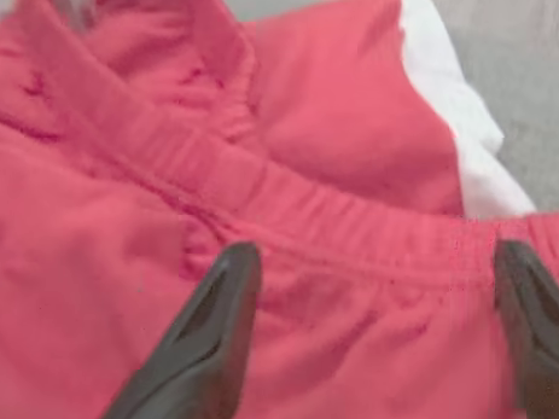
Looking through the camera, pixel 128,216 is about 14 cm away.
The offset in depth of pixel 85,87 relative to pixel 349,271 is 3 cm.
From the viewpoint of this photo, pixel 17,54 is 17 cm away.
The distance from the camera to pixel 64,53 is 16 cm.
Pixel 40,65 is at a depth of 17 cm.
Looking through the camera, pixel 59,56 is about 16 cm away.
Between pixel 128,216 and pixel 85,87, the distance is 4 cm.
